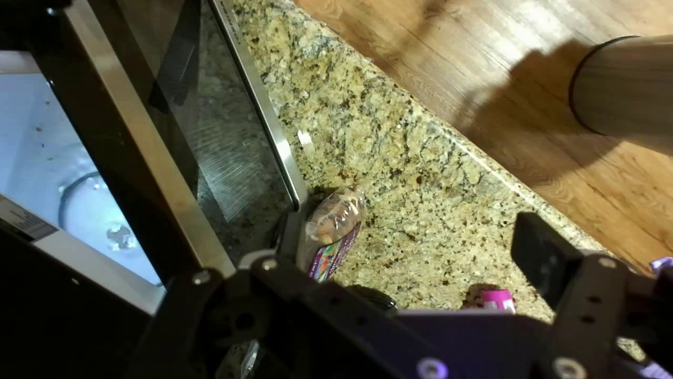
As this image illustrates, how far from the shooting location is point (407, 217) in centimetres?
52.3

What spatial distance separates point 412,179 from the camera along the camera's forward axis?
0.51m

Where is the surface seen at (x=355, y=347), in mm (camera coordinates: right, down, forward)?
(3, 31, 77)

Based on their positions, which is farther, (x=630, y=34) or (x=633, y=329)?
(x=630, y=34)

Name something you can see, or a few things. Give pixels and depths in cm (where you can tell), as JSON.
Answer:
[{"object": "packet", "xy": [339, 223], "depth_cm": 41.7}, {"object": "microwave", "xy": [152, 158]}, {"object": "magenta cap", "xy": [497, 296], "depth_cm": 50.7}, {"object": "purple label", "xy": [337, 255], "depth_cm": 43.4}]

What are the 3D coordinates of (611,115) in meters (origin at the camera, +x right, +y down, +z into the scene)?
(0.759, -0.209, 1.075)

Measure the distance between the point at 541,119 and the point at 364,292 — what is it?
1046mm

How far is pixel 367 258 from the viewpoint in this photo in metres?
0.55

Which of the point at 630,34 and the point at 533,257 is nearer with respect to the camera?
the point at 533,257

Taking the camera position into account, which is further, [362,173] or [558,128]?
[558,128]

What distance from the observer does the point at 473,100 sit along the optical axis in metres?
1.29

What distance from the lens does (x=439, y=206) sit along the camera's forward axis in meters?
0.51

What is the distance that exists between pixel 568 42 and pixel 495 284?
3.352 ft

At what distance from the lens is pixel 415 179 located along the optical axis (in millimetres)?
504

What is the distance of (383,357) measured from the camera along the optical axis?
7.2cm

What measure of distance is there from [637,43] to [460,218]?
949 millimetres

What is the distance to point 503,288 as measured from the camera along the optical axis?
0.54m

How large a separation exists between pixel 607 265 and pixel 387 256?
0.43 meters
